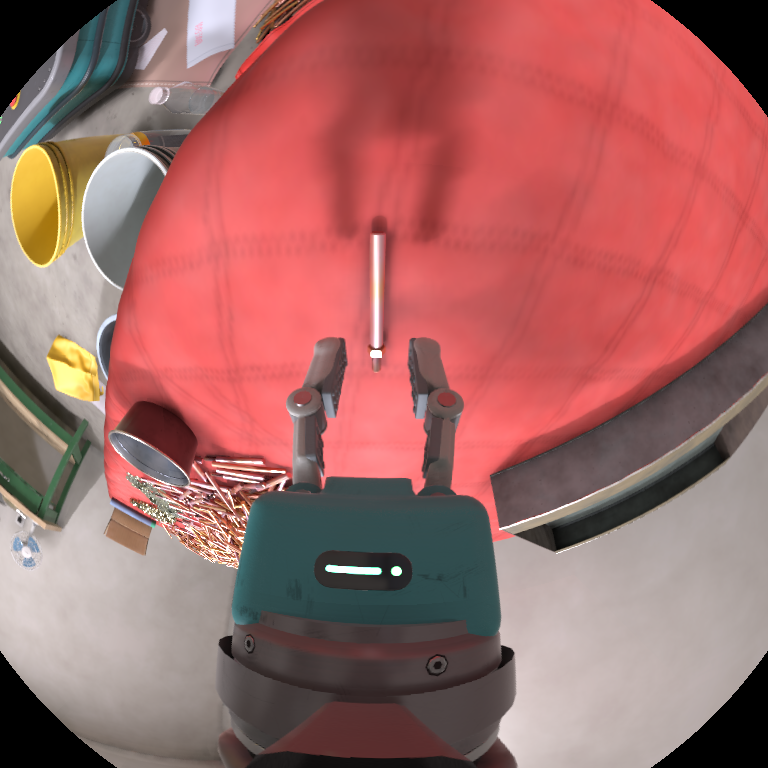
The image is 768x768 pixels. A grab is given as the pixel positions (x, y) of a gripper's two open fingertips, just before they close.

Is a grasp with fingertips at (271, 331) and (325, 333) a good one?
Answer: No

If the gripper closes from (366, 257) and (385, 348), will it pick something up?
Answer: No

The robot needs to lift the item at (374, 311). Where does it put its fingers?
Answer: [[344, 305], [411, 312]]

